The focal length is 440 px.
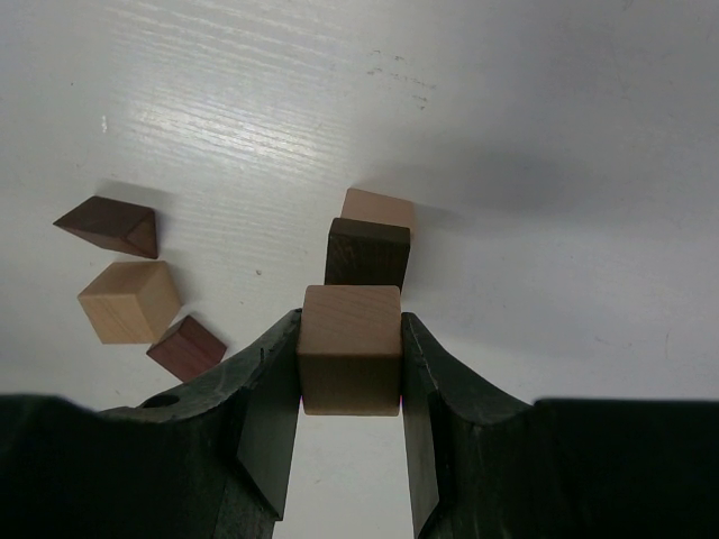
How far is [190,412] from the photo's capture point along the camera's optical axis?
0.220 feet

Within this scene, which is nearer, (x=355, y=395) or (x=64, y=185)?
(x=355, y=395)

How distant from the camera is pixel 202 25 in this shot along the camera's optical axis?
0.163 metres

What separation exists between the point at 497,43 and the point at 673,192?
0.100 m

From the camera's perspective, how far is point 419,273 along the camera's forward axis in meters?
0.216

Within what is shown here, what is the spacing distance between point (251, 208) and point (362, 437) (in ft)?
0.552

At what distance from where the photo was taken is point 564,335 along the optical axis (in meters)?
0.230

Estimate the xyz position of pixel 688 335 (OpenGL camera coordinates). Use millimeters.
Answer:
(165, -35, -225)

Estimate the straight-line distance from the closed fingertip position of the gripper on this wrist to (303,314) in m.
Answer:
0.022

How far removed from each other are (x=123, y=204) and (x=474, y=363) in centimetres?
19.6

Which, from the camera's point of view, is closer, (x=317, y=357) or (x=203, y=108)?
(x=317, y=357)

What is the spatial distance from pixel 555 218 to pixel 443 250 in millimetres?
52

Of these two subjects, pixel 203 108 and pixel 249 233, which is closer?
pixel 203 108

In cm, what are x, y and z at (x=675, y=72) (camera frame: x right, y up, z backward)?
(11.4, 7.2, -16.1)

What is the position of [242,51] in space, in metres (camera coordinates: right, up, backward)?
(-0.048, 0.082, -0.167)

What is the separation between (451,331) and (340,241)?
0.101 meters

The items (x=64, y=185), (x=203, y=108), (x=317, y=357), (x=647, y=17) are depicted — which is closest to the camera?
(x=317, y=357)

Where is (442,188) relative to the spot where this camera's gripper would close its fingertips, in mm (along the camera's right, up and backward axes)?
(37, 53, -42)

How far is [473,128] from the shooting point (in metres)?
0.177

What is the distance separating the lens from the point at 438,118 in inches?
6.92

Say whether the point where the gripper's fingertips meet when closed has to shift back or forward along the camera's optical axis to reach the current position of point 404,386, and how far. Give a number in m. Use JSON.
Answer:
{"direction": "back", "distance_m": 0.029}

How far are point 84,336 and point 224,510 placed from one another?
0.231m

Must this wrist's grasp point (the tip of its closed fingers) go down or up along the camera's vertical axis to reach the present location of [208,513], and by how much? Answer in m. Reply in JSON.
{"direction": "down", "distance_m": 0.019}

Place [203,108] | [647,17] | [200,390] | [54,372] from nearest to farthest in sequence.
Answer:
[200,390]
[647,17]
[203,108]
[54,372]

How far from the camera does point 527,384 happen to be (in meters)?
0.251

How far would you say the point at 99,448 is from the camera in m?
0.042

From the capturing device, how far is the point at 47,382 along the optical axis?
27.6 centimetres
